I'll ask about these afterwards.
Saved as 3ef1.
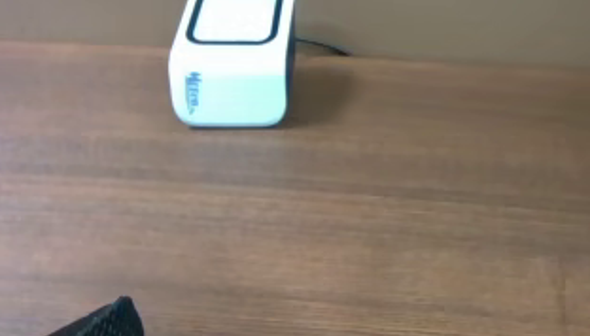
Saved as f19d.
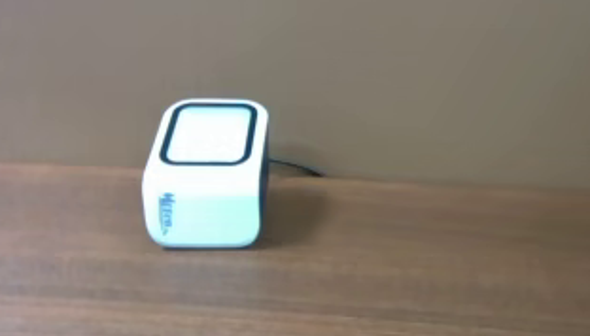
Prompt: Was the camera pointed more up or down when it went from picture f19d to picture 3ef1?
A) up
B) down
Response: B

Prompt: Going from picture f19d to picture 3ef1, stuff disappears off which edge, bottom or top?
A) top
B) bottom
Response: A

